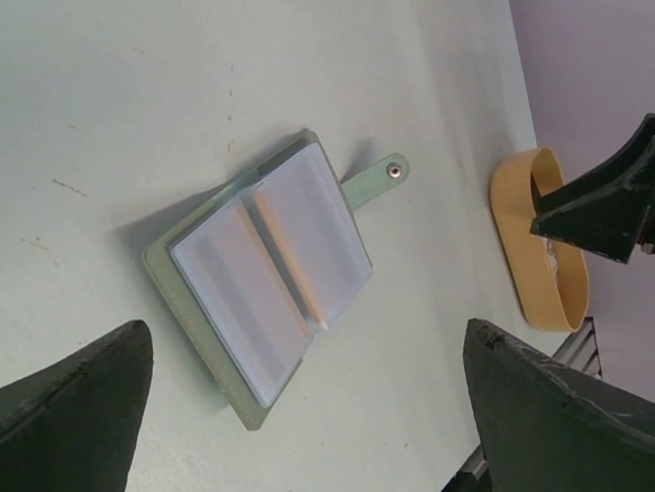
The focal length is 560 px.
- What depth would a depth sensor at the camera report for the spot at 54,111? Tell me briefly.
- Maybe 23.6 cm.
- What is the distance between the spot at 284,238 and the spot at 250,81, measured point to point? Tell me briefly.
- Estimated: 9.4 cm.
- How far off is the spot at 284,238 from whoever took this picture? Tell me briefly.
- Around 31.1 cm.
- Next, the distance between the spot at 128,441 and the spot at 54,111. Tell me briefly.
- About 16.5 cm apart.
- What is the range offset of the spot at 293,418 behind the spot at 128,441? Tell me briefly.
- Looks like 19.5 cm.
- How do the spot at 573,459 and the spot at 396,60 compare, which is closer to the camera? Answer in a sentence.
- The spot at 573,459 is in front.
